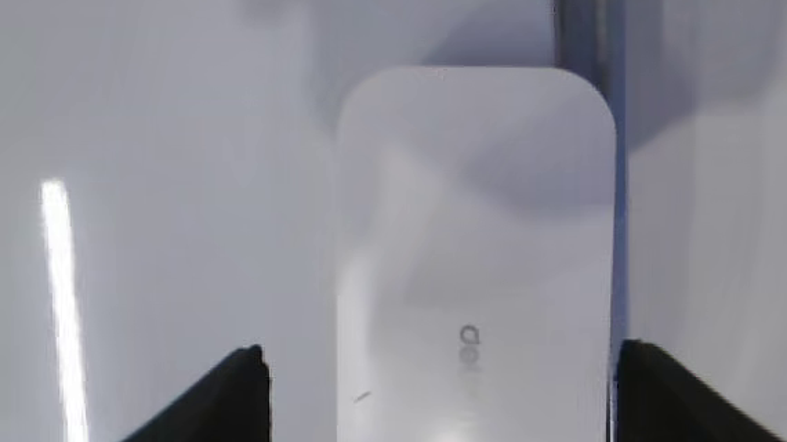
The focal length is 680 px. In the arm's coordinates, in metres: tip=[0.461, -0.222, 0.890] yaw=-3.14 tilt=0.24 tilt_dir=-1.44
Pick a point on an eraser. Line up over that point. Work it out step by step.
Eraser: pixel (477, 328)
Spot straight below the gripper: (439, 336)
Gap right in the picture ~ 0.008 m
Gap up in the picture ~ 0.002 m
Picture right, in the arm's axes = (cos(yaw), sin(yaw)) = (cos(-3.14), sin(-3.14)) = (-1.000, -0.002)
Picture up, in the arm's axes = (-sin(yaw), cos(yaw)) = (0.002, -1.000)
Move = gap right * picture right + gap up * picture up = 0.008 * (-1.000, -0.002) + 0.002 * (0.002, -1.000) = (-0.008, -0.002) m
Goal = tip + move = (0.461, -0.222) + (-0.008, -0.002) = (0.453, -0.224) m
Length of the move = sqrt((-0.008)**2 + (-0.002)**2) = 0.008 m
Lined up before the move (within 0.02 m)? 0.008 < 0.02, so yes
